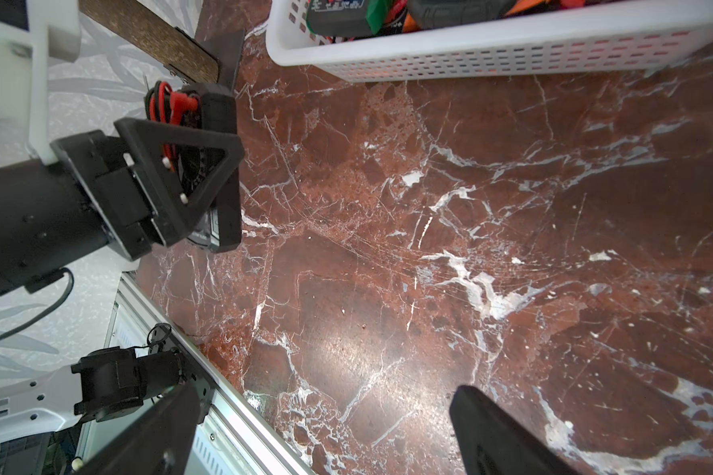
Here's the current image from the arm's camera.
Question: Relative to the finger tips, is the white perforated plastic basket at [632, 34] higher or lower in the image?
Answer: Higher.

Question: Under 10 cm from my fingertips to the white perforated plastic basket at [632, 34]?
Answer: Nope.

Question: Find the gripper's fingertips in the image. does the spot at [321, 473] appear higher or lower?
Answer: Lower.

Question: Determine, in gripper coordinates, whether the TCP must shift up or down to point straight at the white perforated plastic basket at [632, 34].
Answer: Up.

